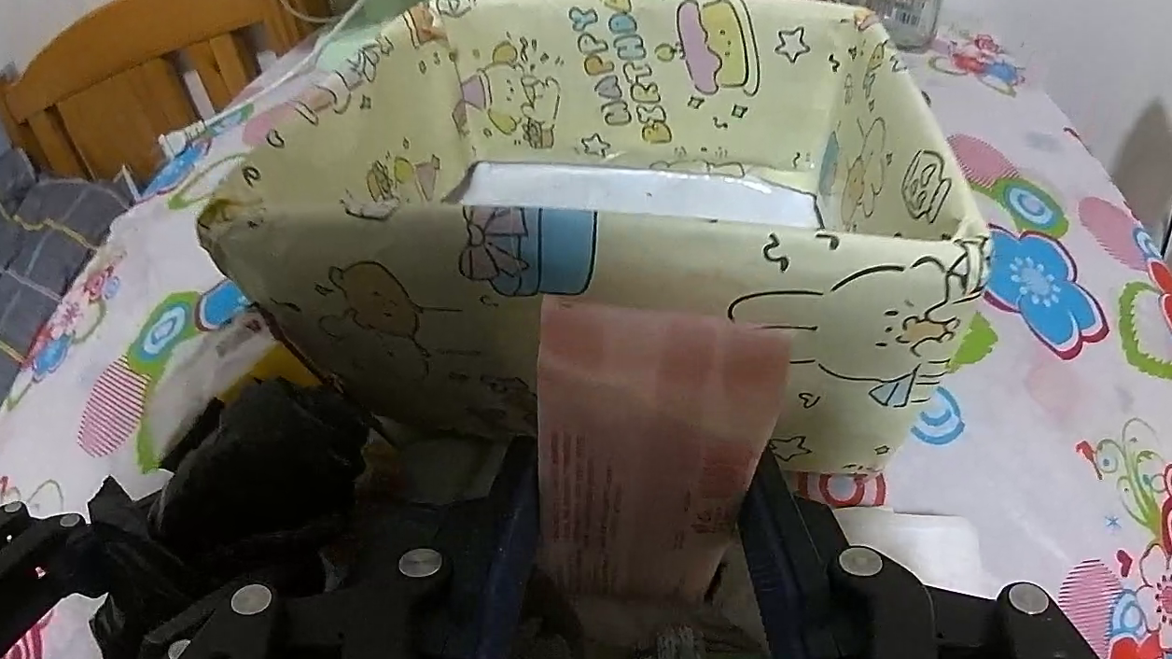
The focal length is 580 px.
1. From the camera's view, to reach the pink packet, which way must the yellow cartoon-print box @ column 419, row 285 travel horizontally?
right
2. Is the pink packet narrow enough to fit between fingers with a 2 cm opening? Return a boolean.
false
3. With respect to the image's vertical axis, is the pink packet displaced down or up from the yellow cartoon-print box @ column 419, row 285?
down
